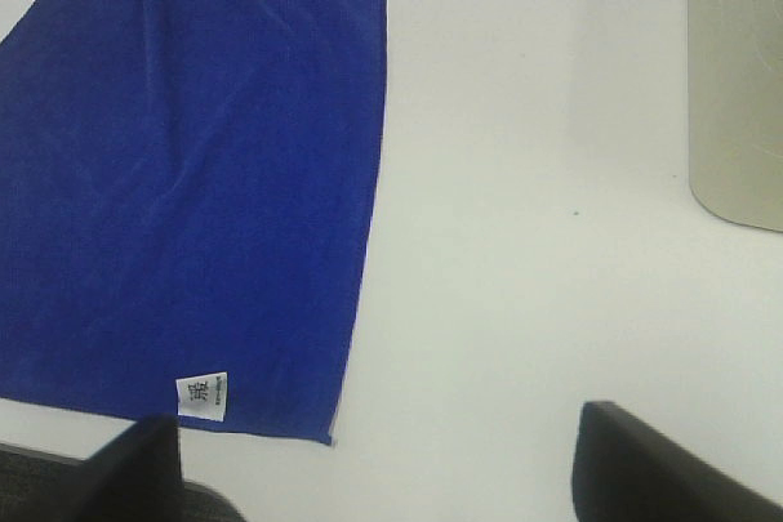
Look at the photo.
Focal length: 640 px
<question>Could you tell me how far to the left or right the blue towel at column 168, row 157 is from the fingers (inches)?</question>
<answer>5.2 inches left, more or less.</answer>
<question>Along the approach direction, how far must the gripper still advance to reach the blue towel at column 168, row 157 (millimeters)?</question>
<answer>Around 354 millimeters to go.</answer>
